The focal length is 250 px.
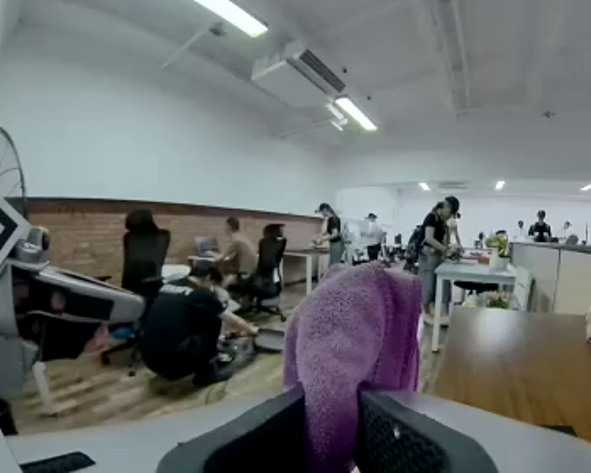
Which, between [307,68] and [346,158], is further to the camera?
[346,158]

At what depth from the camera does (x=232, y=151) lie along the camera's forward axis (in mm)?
3745

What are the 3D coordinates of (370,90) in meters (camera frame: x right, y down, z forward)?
(1.132, -2.367, 3.725)

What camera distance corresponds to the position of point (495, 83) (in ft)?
9.511

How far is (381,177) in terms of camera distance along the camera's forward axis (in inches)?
198.53

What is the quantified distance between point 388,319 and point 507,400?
1.540ft

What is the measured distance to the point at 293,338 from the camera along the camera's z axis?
10.7 cm

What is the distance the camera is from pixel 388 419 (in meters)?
0.068

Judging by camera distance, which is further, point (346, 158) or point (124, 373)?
point (346, 158)

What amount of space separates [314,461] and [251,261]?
2953mm

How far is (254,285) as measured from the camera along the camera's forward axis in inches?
113.76

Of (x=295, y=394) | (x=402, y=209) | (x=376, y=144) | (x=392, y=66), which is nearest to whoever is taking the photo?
(x=295, y=394)

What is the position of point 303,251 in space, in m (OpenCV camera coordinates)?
(0.146, 0.264, 4.425)

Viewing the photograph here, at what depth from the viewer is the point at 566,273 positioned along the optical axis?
0.889 m

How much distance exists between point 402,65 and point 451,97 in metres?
1.091

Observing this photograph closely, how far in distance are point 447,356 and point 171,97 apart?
12.310ft

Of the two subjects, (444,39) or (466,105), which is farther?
(466,105)

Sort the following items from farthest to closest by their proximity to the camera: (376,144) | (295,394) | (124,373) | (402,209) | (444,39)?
1. (402,209)
2. (376,144)
3. (444,39)
4. (124,373)
5. (295,394)

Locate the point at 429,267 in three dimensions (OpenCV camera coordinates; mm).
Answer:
(1459, 321, 2531)

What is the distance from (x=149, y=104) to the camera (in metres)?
2.773

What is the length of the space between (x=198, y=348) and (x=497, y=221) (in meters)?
5.564

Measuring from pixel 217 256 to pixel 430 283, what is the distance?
2.542 m

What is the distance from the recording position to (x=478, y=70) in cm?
273.9
